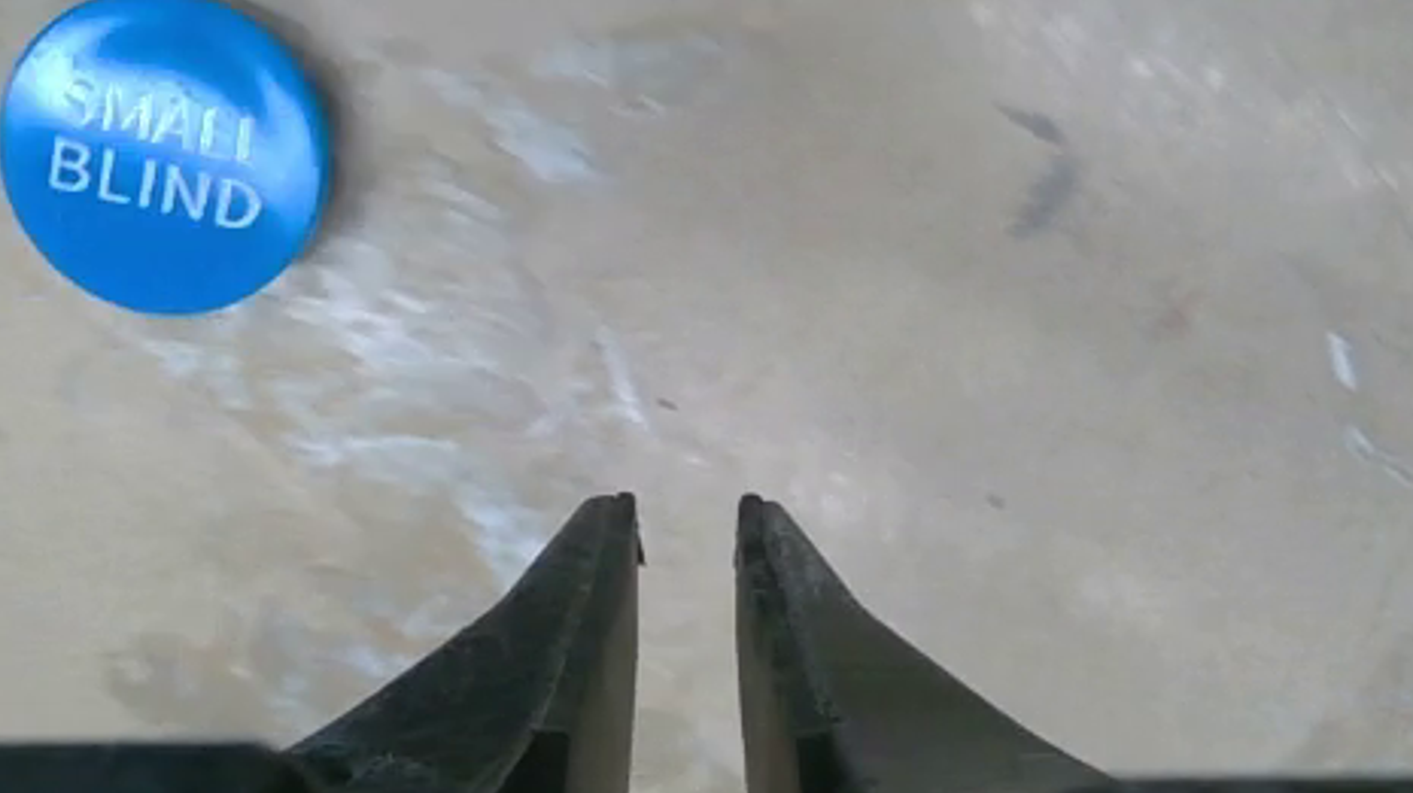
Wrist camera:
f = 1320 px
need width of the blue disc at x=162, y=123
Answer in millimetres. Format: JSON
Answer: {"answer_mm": 50}
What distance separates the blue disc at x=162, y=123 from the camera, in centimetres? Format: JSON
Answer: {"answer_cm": 20.2}
